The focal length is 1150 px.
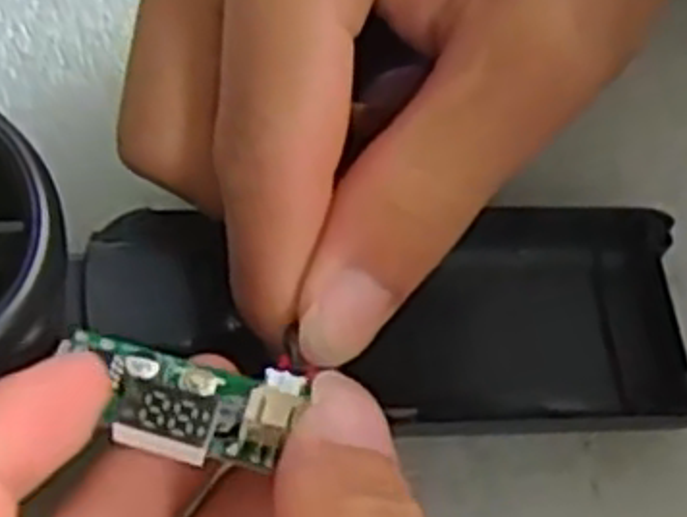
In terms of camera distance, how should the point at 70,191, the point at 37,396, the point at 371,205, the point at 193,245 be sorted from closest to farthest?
the point at 37,396
the point at 371,205
the point at 193,245
the point at 70,191

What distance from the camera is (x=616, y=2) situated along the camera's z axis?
177 mm

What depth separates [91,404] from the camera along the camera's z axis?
0.481ft

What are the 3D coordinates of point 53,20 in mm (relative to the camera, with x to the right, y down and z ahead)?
(-61, -50, 242)

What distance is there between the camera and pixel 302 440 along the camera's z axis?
15.0cm

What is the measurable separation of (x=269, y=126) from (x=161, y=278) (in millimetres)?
35

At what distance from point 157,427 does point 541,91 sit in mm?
74

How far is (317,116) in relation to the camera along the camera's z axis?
0.167 m

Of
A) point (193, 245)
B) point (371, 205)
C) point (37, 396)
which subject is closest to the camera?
point (37, 396)

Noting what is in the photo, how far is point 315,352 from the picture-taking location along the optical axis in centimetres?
17.3

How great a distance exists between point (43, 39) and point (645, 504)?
150 millimetres

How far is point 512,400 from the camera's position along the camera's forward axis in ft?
0.644

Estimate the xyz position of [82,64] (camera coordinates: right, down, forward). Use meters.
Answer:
(-0.054, -0.040, 0.237)

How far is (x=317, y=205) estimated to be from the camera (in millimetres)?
169

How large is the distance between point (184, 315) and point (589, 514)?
3.15 inches

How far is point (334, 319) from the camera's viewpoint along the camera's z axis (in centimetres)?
17.2

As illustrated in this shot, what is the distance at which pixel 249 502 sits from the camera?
0.542 ft

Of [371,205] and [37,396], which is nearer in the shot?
[37,396]

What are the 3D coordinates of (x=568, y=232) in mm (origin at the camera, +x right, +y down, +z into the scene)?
(41, -5, 216)

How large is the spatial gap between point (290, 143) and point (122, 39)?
0.088 metres

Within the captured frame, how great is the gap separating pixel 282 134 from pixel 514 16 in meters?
0.037
